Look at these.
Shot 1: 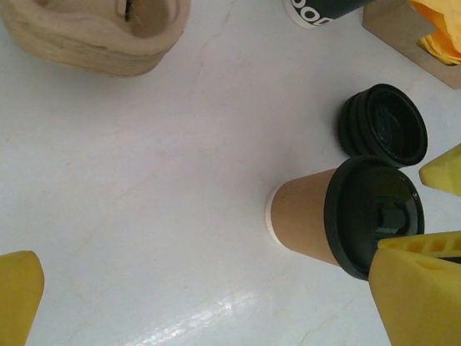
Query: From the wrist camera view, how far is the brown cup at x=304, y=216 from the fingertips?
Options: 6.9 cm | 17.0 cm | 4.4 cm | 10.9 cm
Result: 17.0 cm
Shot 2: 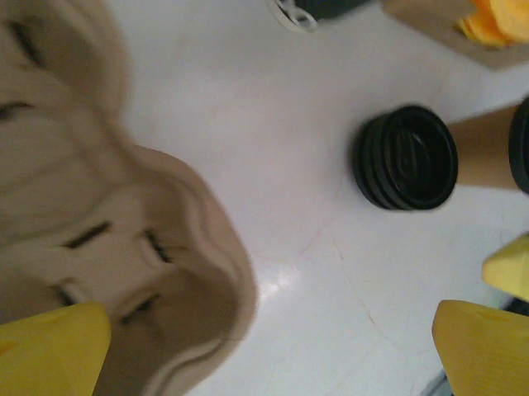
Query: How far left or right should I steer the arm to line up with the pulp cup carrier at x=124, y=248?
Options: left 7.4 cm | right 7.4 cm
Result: left 7.4 cm
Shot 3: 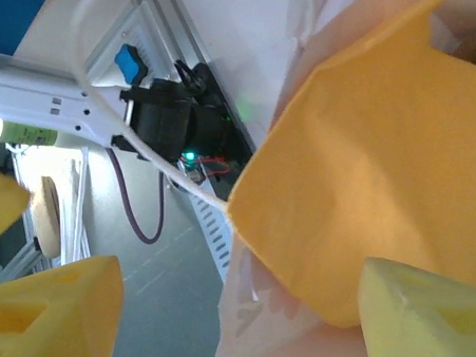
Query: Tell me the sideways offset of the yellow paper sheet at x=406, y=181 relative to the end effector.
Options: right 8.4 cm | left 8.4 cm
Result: right 8.4 cm
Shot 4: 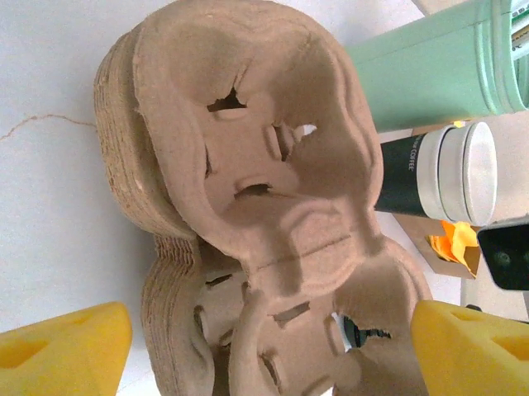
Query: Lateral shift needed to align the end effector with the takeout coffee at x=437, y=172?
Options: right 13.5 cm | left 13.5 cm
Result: right 13.5 cm
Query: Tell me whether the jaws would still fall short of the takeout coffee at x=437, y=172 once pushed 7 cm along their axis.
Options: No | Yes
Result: Yes
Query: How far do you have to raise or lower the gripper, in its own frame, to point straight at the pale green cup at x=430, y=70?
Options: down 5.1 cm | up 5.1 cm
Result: up 5.1 cm
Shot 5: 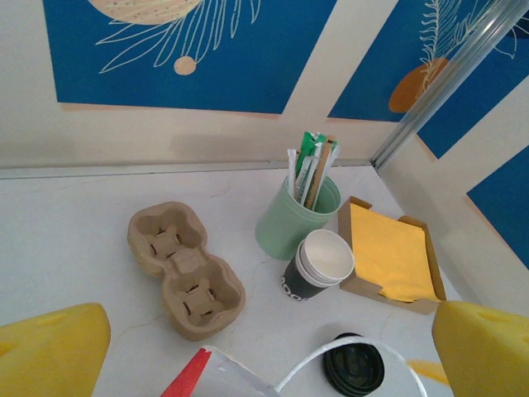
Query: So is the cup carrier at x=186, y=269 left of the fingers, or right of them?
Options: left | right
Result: left
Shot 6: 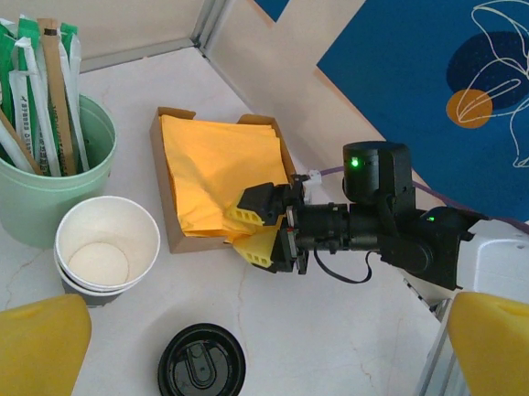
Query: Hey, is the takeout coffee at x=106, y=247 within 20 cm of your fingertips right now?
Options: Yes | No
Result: No
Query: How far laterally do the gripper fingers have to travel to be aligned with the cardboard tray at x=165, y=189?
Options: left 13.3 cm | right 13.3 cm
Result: left 13.3 cm
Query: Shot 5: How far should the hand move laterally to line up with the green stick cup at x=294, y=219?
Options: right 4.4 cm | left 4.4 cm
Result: right 4.4 cm
